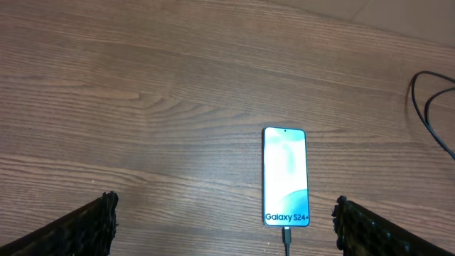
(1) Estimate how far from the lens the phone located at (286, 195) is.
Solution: Estimated at 36.5 centimeters.
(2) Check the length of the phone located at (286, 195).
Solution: About 15.5 centimeters.
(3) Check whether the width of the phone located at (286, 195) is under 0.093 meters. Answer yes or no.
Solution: yes
